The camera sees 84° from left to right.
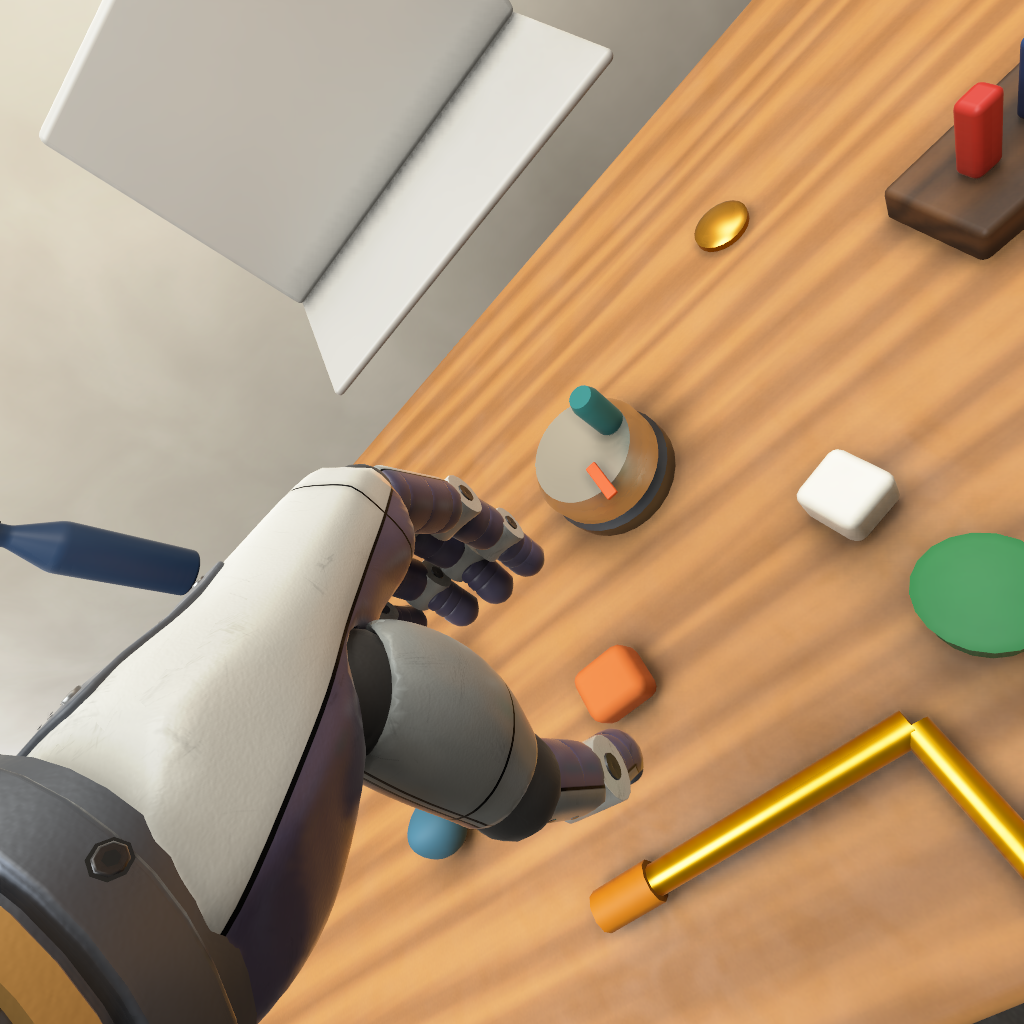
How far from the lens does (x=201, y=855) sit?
0.062 meters

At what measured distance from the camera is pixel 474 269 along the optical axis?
1.365 metres

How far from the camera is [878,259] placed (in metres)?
0.351

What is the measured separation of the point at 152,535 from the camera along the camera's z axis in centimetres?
153.0

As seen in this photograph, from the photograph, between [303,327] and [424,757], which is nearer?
[424,757]

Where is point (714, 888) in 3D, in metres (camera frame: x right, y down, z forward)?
(0.110, 0.205, 0.308)

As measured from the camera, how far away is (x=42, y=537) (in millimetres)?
703

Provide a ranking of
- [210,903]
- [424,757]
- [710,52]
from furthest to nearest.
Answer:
[710,52]
[424,757]
[210,903]

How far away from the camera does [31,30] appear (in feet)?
2.714

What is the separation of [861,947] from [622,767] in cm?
22.2

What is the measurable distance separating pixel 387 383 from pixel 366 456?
90.3 cm

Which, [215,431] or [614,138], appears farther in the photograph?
[215,431]

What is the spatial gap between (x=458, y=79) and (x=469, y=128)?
3.59 inches

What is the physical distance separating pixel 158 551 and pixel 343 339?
16.14 inches

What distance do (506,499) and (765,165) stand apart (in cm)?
32.3

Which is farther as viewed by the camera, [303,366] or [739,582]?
[303,366]

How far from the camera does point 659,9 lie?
1.134 metres

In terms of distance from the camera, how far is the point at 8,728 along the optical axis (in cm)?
183.0

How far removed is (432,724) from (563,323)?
18.35 inches

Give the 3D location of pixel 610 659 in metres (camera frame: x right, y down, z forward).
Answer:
(0.062, 0.093, 0.355)

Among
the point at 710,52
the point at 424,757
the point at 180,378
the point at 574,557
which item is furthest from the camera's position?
the point at 180,378

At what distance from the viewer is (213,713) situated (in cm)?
7.1

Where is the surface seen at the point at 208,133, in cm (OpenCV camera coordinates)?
(-33.9, -42.3, 63.0)
